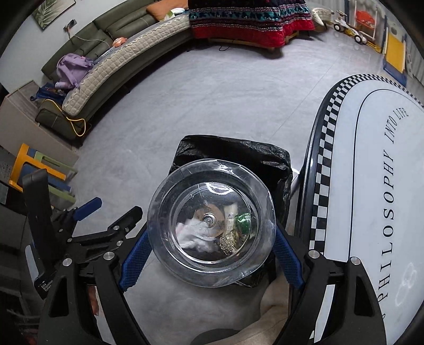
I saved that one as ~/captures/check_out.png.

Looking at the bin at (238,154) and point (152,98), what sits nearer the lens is the bin at (238,154).
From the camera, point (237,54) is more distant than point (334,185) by 0.882 meters.
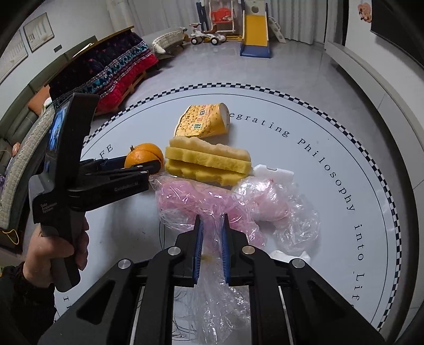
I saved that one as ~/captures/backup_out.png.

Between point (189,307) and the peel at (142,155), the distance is 0.212 meters.
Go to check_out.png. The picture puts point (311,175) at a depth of 0.158 meters.
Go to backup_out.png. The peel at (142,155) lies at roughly 0.217 meters from the camera.
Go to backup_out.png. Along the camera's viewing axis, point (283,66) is 1.280 meters out.
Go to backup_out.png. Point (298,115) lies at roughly 0.279 meters from the camera.
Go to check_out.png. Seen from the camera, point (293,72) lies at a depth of 0.807 meters.
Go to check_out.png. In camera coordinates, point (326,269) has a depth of 0.057 meters.
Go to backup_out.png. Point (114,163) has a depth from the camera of 0.211 meters.
